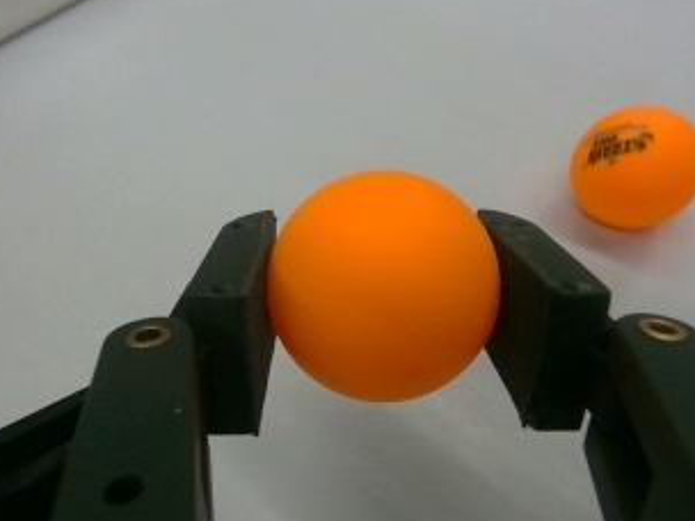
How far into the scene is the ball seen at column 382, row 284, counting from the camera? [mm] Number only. 75
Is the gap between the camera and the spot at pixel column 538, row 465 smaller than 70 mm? No.
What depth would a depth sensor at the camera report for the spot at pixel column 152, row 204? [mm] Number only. 214
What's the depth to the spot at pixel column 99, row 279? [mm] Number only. 190
